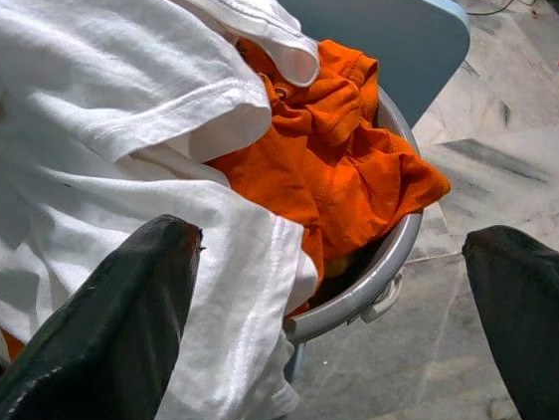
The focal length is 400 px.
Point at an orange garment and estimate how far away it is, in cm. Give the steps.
Position in the image: (335, 174)
Edge pixels: (244, 40), (376, 237)
Apparent size = √((376 − 244)² + (237 − 40)²) = 237 px
True size ≈ 17.1 cm
Depth = focal length × true size ÷ apparent size = 400 × 17.1 ÷ 237 = 28.9 cm
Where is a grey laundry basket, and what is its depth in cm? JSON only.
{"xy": [373, 289], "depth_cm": 26.7}
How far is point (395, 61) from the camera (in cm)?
42.2
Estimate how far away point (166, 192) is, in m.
0.19
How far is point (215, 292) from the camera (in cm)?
18.7
